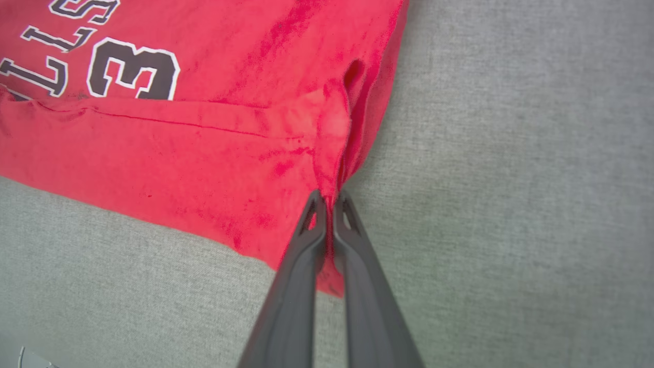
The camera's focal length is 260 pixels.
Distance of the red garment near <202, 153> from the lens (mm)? About 146 millimetres
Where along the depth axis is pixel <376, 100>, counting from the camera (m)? About 0.128 metres
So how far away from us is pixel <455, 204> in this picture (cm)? About 12.4 centimetres
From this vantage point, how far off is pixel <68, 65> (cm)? About 17.8 centimetres
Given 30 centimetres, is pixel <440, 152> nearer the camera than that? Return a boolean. True
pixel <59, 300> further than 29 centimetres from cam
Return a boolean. False
